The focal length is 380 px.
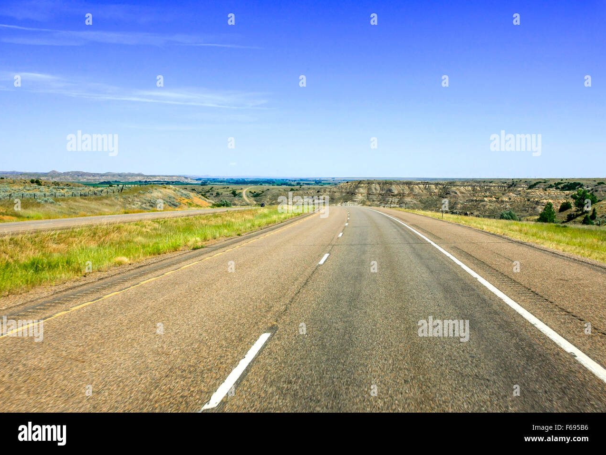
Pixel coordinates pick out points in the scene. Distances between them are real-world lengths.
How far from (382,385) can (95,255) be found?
1109cm

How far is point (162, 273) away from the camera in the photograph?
1014cm

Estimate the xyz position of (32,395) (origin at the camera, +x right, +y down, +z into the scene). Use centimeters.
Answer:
(-266, 164, 377)

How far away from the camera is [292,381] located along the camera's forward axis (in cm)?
387

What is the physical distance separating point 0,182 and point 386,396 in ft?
239

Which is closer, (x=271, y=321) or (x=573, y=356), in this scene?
(x=573, y=356)

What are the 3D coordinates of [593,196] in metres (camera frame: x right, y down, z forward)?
(49.09, -5.25, 64.72)

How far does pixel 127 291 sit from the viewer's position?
8.17m

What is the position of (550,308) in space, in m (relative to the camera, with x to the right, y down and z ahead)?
(4.07, 1.33, 6.32)

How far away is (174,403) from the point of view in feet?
11.6

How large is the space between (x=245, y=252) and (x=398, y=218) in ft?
73.8

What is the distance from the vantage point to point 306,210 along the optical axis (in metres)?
51.2

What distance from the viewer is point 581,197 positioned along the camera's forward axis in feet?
193

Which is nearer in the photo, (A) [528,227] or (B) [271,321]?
(B) [271,321]

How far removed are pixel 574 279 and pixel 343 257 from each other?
236 inches

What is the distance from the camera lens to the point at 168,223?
1002 inches

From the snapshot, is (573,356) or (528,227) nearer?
(573,356)

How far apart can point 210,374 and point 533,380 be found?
130 inches

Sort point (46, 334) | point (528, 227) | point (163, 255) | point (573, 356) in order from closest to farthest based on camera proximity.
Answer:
point (573, 356) < point (46, 334) < point (163, 255) < point (528, 227)

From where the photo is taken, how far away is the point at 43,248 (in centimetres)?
1386

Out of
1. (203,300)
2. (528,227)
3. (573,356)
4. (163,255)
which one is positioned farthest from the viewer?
(528,227)

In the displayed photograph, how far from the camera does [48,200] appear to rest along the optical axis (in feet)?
132

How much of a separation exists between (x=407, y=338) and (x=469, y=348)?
0.77 m
